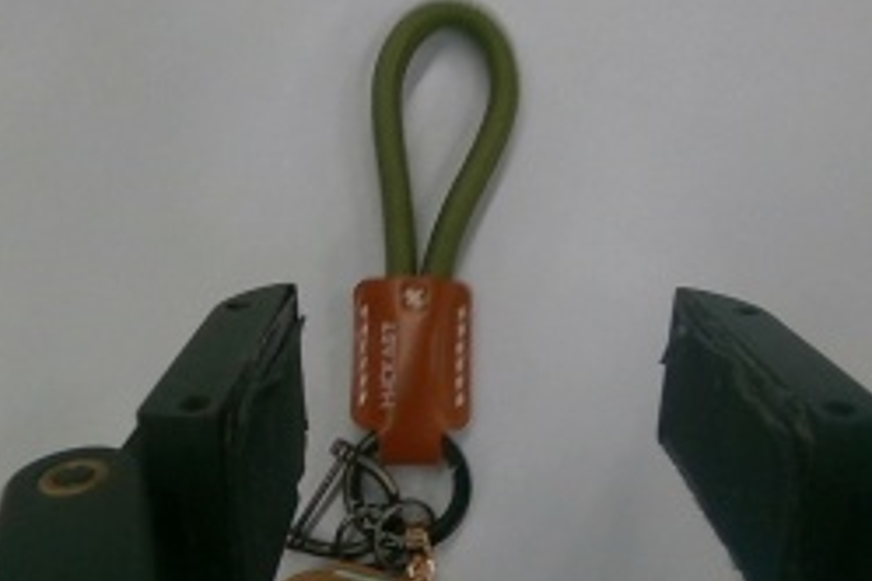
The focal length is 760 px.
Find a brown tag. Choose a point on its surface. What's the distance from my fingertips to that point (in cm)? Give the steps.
Where the fingertips would meet: at (471, 324), depth ≈ 10.8 cm
Brown tag: at (407, 383), depth ≈ 15.9 cm
Forward = object depth − fingertip depth = 15.9 − 10.8 = 5.1 cm
Right of the fingertips ≈ -1.1 cm
Down from the fingertips ≈ 1.0 cm
Total distance = √(forward² + right² + down²) = √(5.1² + (-1.1)² + 1.0²) = 5.3 cm
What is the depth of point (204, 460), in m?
0.076
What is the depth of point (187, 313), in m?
0.168
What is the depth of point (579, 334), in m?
0.175
